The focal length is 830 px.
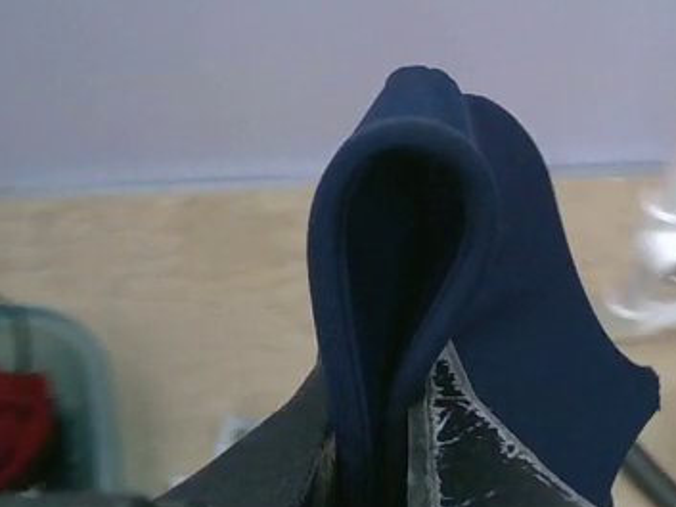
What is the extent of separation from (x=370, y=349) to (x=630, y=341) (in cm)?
63.5

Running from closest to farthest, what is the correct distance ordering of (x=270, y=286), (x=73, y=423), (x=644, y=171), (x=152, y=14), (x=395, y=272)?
(x=395, y=272)
(x=73, y=423)
(x=152, y=14)
(x=270, y=286)
(x=644, y=171)

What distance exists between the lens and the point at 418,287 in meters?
0.116

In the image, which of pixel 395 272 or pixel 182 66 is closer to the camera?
pixel 395 272

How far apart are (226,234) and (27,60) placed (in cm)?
21.9

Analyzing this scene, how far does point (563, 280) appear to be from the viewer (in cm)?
18.2

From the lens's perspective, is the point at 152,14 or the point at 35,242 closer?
the point at 152,14

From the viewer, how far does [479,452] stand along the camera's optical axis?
91 millimetres

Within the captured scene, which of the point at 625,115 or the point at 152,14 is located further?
the point at 625,115

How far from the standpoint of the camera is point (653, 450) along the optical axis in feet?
2.077

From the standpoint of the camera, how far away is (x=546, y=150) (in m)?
0.813

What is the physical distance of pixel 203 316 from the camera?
28.02 inches

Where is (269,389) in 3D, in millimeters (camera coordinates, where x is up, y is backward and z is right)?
(-106, -669, -52)

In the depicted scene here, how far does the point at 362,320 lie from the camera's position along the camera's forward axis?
4.15 inches

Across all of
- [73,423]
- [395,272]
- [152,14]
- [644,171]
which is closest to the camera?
[395,272]

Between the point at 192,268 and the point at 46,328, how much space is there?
0.525 ft

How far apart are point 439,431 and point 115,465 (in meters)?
0.490

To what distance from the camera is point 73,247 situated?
2.479 feet

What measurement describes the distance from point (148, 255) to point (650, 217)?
0.429 m

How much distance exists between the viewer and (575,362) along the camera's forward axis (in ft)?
0.629

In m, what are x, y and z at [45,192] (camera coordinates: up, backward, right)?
(0.058, -0.796, -0.267)

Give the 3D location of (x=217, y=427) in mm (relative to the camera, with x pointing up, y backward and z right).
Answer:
(-131, -650, -89)

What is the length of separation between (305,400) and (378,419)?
0.037 feet
